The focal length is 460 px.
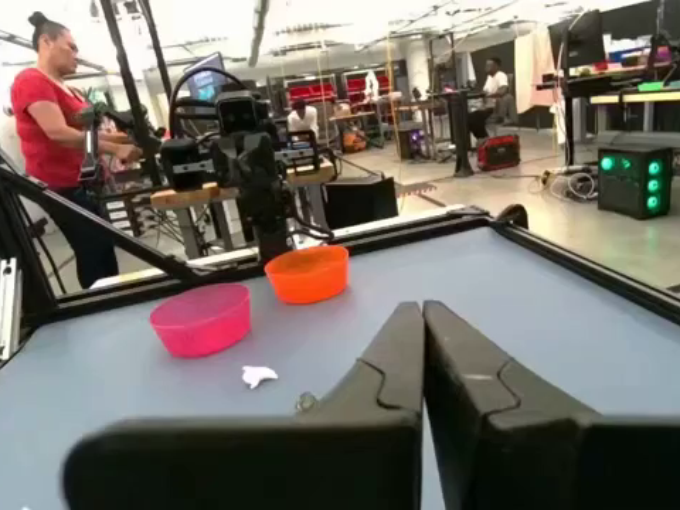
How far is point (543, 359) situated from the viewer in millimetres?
389

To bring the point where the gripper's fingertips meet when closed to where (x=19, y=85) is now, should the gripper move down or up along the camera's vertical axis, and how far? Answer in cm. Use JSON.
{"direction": "up", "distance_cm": 71.0}

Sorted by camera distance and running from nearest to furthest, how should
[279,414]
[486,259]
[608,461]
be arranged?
[608,461] → [279,414] → [486,259]

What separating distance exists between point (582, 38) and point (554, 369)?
14.149 ft

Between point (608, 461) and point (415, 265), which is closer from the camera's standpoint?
point (608, 461)

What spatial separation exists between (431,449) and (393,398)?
284 millimetres

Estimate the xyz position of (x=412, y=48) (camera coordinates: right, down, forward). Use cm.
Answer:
(77.4, -217.1, 482.1)

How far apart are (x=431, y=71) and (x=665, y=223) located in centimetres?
285.3

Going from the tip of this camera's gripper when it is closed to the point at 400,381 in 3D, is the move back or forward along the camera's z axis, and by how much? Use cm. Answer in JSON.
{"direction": "back", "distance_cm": 4.0}

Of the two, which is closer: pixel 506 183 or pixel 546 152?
pixel 506 183

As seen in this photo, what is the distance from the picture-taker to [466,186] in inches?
184.48

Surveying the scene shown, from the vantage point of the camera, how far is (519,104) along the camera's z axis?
467.0cm

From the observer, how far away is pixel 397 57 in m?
4.836

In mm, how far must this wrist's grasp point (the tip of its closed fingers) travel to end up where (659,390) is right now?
318

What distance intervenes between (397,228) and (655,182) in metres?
3.007

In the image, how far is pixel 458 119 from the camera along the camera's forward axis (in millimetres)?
4790

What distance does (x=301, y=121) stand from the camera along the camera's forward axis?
0.616 meters

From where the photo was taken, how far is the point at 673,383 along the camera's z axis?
0.329 meters

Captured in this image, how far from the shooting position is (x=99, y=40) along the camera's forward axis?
388.5 centimetres

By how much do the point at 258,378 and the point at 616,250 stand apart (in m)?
2.810

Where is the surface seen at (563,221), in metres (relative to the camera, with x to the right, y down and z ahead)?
(1.648, -0.246, 3.293)

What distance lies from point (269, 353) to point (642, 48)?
4346mm

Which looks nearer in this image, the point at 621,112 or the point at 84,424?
the point at 84,424

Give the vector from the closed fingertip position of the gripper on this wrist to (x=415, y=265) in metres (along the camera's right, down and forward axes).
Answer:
(0.090, -0.004, 0.545)

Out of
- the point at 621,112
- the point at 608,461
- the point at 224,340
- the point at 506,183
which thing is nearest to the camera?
the point at 608,461

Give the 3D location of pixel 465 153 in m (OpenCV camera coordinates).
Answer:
(1.335, -1.075, 4.827)

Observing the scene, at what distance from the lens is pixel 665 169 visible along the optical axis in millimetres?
2956
